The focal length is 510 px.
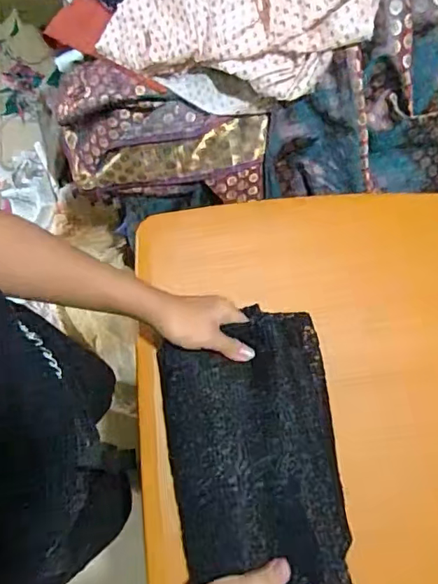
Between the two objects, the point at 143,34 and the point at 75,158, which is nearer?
the point at 143,34

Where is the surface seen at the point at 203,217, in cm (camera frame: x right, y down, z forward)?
(-2.1, -9.9, 66.5)

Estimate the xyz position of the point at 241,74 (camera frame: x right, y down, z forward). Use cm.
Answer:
(2.9, -29.1, 66.8)

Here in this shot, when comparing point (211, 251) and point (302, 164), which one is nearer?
point (211, 251)

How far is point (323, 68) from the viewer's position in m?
0.654

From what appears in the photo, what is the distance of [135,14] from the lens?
2.371 ft

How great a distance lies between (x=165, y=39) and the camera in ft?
2.250

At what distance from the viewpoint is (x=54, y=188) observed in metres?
1.328

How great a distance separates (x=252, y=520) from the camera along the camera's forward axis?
19.72 inches

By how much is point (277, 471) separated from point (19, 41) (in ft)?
5.061

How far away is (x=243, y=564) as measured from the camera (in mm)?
493

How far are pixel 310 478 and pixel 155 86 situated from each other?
0.569 m

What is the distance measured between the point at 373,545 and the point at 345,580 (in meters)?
0.253

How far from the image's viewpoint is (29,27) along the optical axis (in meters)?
1.545

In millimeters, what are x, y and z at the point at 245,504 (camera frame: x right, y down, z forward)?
(24, 199, 504)

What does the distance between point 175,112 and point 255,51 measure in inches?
6.93

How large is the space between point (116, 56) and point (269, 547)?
2.210ft

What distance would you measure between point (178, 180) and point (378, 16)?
14.58 inches

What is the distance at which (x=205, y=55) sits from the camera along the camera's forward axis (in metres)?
0.681

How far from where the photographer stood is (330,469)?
51.1 cm

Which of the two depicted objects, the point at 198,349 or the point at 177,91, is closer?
the point at 198,349

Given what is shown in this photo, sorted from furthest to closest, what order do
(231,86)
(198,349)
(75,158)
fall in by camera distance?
(75,158) → (231,86) → (198,349)

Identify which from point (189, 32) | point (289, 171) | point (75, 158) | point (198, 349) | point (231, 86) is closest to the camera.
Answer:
point (198, 349)
